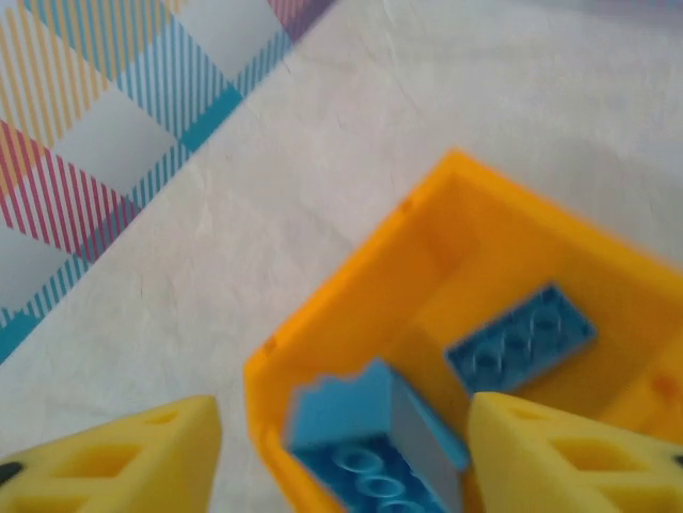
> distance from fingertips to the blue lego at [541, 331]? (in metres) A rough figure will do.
0.14
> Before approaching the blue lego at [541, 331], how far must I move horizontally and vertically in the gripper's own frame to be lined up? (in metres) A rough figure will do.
right 0.09, then down 0.04
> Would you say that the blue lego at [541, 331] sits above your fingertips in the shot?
yes
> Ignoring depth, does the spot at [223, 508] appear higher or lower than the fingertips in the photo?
lower
